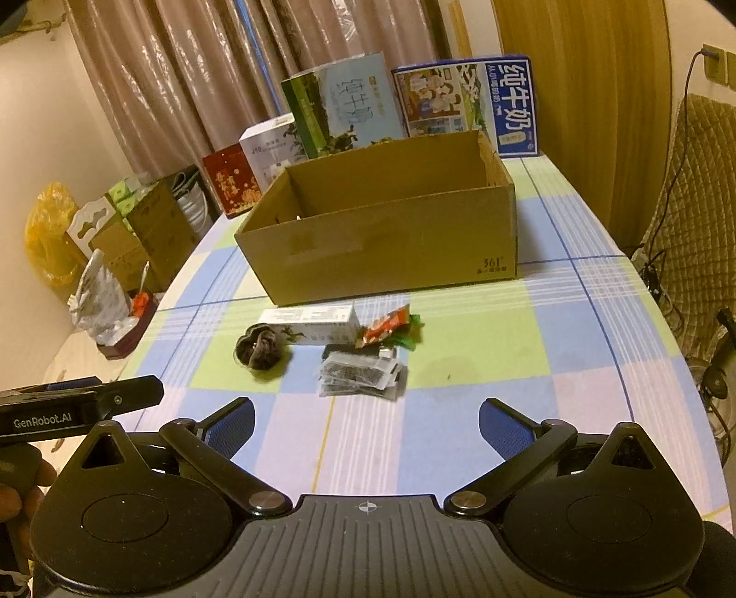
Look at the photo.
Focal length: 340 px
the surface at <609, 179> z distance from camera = 71.9 cm
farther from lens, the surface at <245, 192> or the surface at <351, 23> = the surface at <351, 23>
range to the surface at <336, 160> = 52.5 cm
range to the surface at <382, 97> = 56.3 cm
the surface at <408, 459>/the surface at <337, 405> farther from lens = the surface at <337, 405>
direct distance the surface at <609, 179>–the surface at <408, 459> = 91.6 cm
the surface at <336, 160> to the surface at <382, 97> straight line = 18.7 cm
